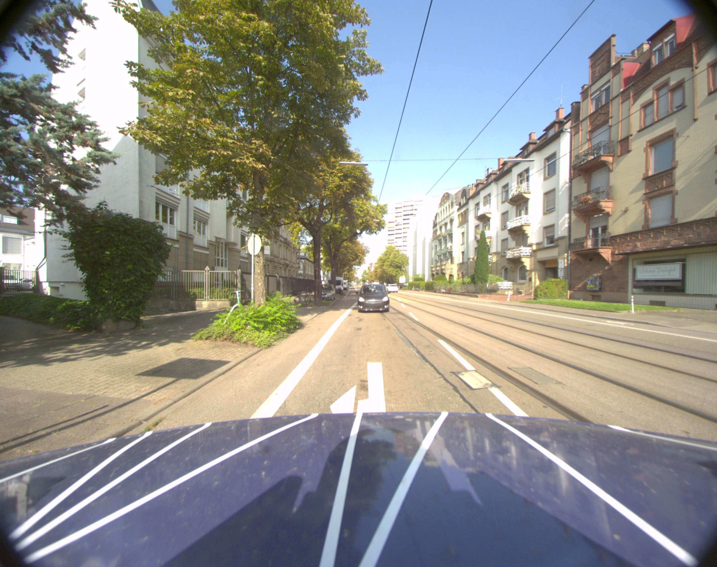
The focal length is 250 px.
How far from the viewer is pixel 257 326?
6.64m

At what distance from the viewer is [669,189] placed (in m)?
15.5

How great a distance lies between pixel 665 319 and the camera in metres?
11.7

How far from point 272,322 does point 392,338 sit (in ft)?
11.6

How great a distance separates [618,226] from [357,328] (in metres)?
22.1

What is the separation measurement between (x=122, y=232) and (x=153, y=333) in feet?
9.88

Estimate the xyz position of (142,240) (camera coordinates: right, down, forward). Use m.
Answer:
(-6.07, -1.28, 7.03)

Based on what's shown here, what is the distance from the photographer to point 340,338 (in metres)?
7.67

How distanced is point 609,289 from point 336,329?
878 inches

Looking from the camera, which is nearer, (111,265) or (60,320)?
(111,265)

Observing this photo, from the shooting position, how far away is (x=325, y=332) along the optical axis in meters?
8.58

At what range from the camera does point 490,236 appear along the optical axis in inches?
1377

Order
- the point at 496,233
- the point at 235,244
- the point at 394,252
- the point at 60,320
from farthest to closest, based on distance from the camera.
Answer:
the point at 394,252, the point at 496,233, the point at 235,244, the point at 60,320

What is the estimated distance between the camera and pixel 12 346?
587 cm

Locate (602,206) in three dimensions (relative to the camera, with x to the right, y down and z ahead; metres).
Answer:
(18.37, -5.99, 19.02)

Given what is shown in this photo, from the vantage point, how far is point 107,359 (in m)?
5.15

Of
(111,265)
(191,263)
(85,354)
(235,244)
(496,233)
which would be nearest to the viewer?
(85,354)

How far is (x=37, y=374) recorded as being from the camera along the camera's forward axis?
4.29m

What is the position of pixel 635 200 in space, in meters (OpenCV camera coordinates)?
(19.05, -5.92, 17.40)

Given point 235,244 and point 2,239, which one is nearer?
point 235,244

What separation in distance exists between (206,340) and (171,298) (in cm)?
1084

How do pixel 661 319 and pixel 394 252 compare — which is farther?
pixel 394 252

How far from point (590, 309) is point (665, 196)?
9.12 metres
